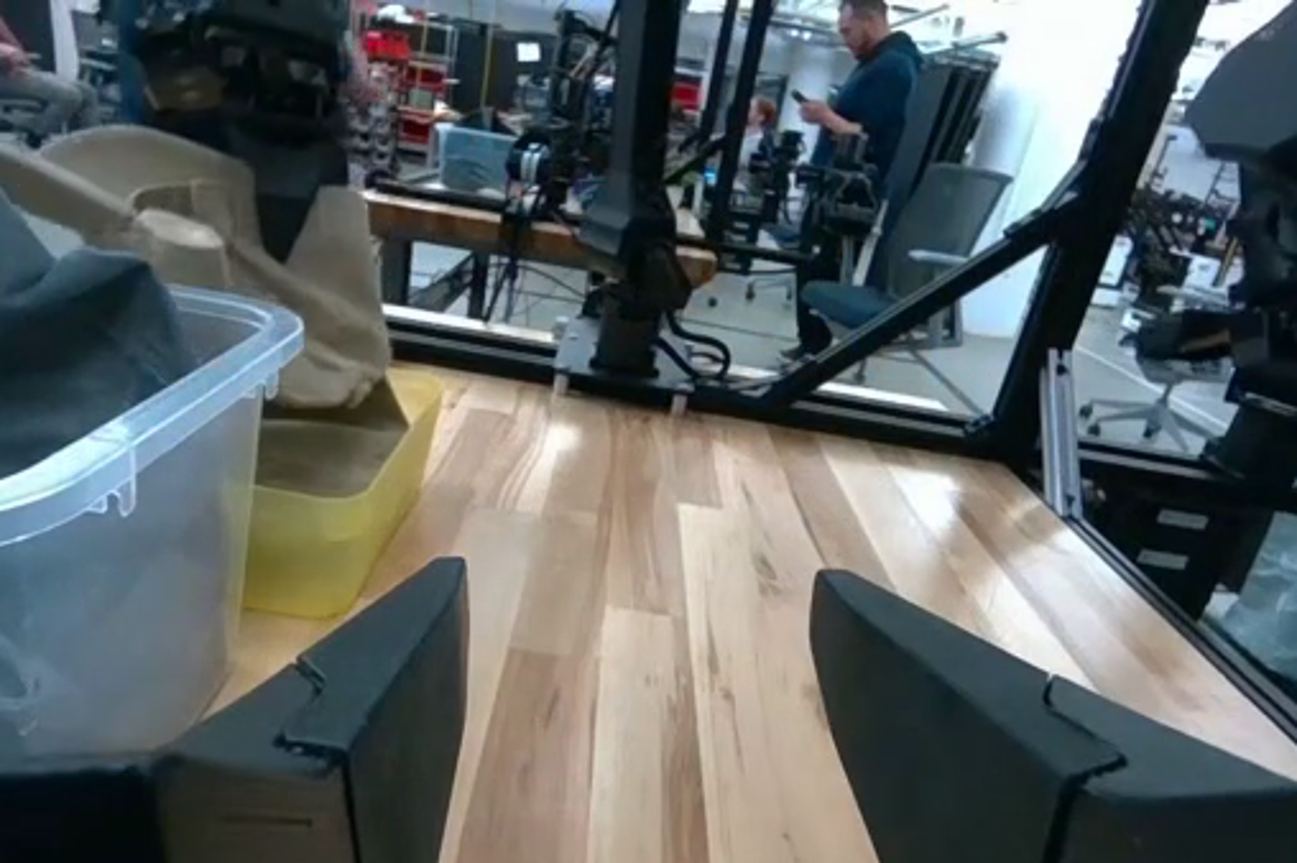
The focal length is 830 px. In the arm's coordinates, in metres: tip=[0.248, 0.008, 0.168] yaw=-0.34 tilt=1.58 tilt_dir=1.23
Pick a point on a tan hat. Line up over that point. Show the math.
Tan hat: pixel (187, 205)
Where the gripper would land: below the picture
Error right in the picture: about -0.229 m
Error up in the picture: about 0.352 m
Picture right, in the arm's axes = (cos(yaw), sin(yaw)) = (cos(-0.34), sin(-0.34)) = (0.943, -0.333)
Picture up, in the arm's axes = (-sin(yaw), cos(yaw)) = (0.333, 0.943)
Move = error right * picture right + error up * picture up = -0.229 * (0.943, -0.333) + 0.352 * (0.333, 0.943) = (-0.099, 0.408) m
New position = tip + move = (0.248, 0.008) + (-0.099, 0.408) = (0.149, 0.416) m
Length of the move = sqrt((-0.099)^2 + 0.408^2) = 0.420 m
Lined up already (within 0.02 m)? 0.420 >= 0.02, so no
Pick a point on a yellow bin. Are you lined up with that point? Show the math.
Yellow bin: pixel (322, 537)
Where the gripper would land: below the picture
Error right in the picture: about -0.123 m
Error up in the picture: about 0.261 m
Picture right, in the arm's axes = (cos(yaw), sin(yaw)) = (cos(-0.34), sin(-0.34)) = (0.943, -0.333)
Picture up, in the arm's axes = (-sin(yaw), cos(yaw)) = (0.333, 0.943)
Move = error right * picture right + error up * picture up = -0.123 * (0.943, -0.333) + 0.261 * (0.333, 0.943) = (-0.029, 0.287) m
New position = tip + move = (0.248, 0.008) + (-0.029, 0.287) = (0.219, 0.295) m
Length of the move = sqrt((-0.029)^2 + 0.287^2) = 0.288 m
Lined up (within 0.02 m)? 0.288 >= 0.02, so no
